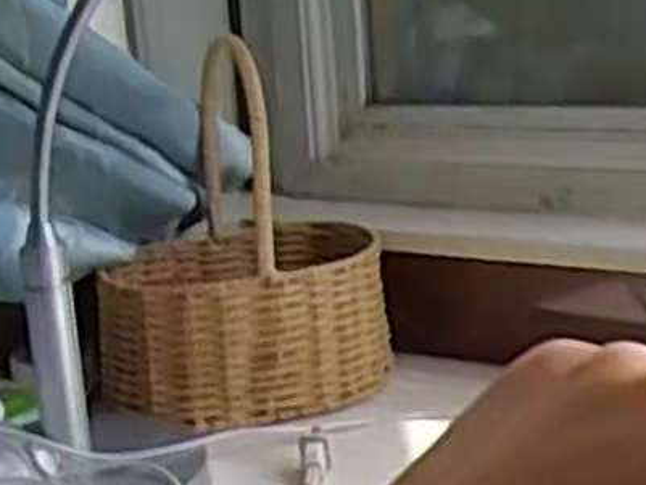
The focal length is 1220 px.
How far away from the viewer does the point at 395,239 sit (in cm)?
104.9

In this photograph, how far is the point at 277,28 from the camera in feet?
3.596

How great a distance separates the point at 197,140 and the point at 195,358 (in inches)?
7.71

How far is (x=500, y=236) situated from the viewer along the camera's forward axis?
101.5 centimetres

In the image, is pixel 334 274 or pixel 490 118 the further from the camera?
pixel 490 118

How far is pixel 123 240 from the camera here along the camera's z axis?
36.78 inches

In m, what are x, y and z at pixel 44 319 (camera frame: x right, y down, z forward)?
(-0.176, 0.049, 0.765)

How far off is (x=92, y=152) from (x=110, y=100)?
0.042m

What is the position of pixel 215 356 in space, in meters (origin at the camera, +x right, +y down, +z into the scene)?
(-0.077, 0.082, 0.873)

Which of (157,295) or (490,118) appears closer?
(157,295)

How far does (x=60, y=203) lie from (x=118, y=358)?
129 mm

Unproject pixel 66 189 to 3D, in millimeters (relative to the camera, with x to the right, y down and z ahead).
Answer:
(-196, -41, 929)

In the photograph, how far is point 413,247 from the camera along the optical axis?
1.047 m

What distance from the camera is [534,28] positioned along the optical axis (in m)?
1.464

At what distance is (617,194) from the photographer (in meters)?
0.972

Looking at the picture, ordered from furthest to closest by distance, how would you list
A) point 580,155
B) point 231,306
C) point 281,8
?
point 281,8
point 580,155
point 231,306

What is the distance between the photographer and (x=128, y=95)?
3.073 feet

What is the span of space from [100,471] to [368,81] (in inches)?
17.95

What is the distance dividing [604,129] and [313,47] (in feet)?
0.894

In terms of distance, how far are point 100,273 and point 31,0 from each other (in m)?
0.209

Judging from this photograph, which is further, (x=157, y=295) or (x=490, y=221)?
(x=490, y=221)

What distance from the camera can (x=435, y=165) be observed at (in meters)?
1.045

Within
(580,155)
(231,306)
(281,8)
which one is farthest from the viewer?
(281,8)
